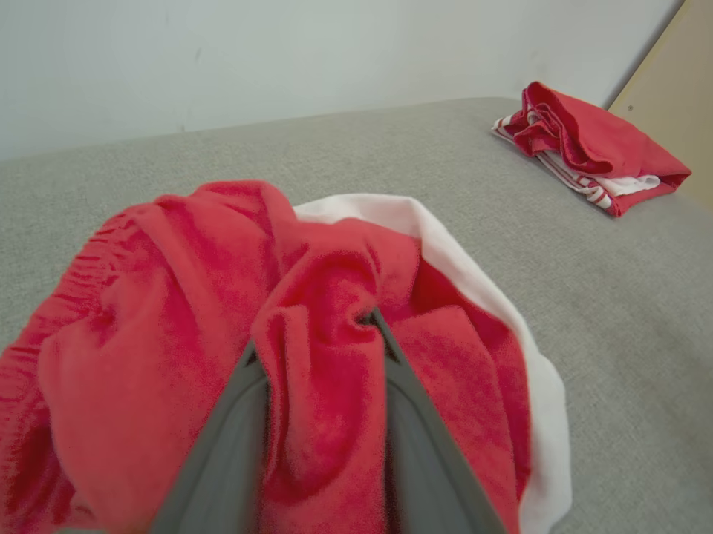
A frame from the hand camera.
(1) i need the depth for the garment @ (171, 296)
Solution: 3.7 inches
(2) does the camera sit more than 10 inches from point (506, 103)
Solution: yes
(3) Please compute the straight-line distance between the garment @ (171, 296) and point (628, 109).
Solution: 53.8 inches
(4) Point (503, 151) and point (217, 284): which is further from the camera?
Solution: point (503, 151)
(5) Estimate depth: point (261, 41).
Solution: 17.9 inches
